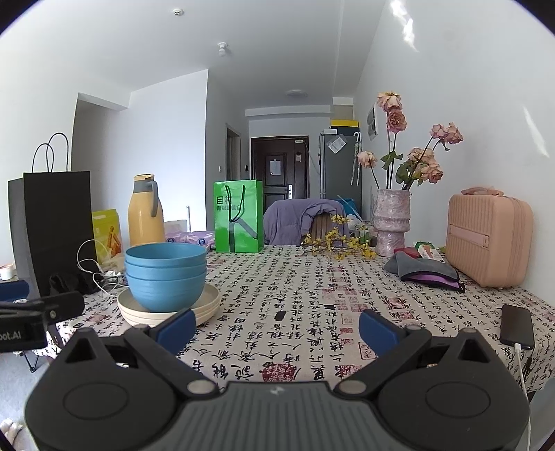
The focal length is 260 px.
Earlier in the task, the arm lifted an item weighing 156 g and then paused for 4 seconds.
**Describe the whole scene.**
A long table with a patterned cloth stretches into a white room with a dark door at the far end. On it are bowls, bags, a thermos-like jug, a vase of flowers and a hard-shell case. The dark gripper's jaws show along the bottom of the view.

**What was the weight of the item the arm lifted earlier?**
The item weighed 156 g.

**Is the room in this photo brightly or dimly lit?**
The room is brightly lit, with white walls and a white ceiling.

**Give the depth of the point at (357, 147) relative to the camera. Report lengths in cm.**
302.5

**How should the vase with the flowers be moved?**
Grip the vase body gently and keep it upright.

